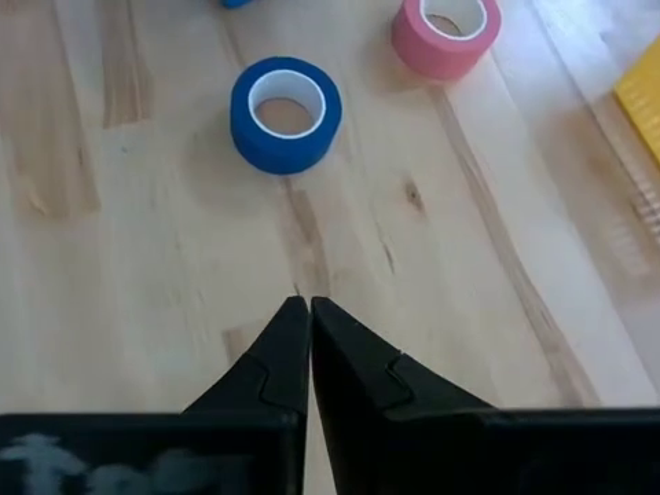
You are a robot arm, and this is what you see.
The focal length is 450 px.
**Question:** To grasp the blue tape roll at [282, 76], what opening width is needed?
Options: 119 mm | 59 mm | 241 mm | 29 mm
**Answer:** 59 mm

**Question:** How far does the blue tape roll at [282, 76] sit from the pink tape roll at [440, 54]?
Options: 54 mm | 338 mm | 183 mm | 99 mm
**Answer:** 99 mm

